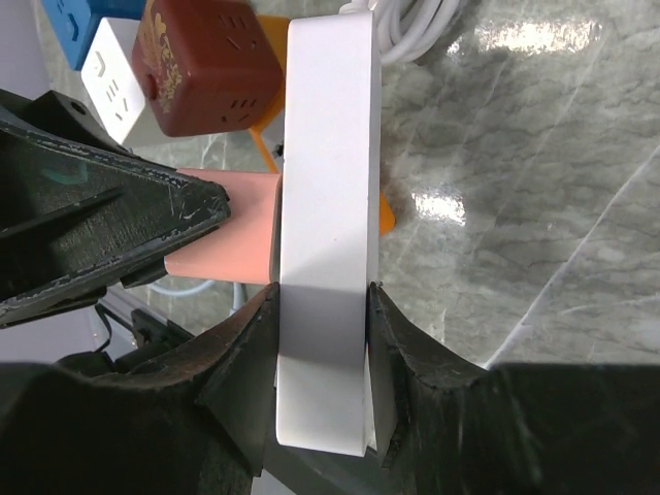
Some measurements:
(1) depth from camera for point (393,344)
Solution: about 9.0 cm
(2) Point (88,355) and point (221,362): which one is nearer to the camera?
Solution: point (221,362)
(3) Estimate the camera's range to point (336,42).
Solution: about 13.8 cm
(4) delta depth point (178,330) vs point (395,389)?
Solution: about 42.6 cm
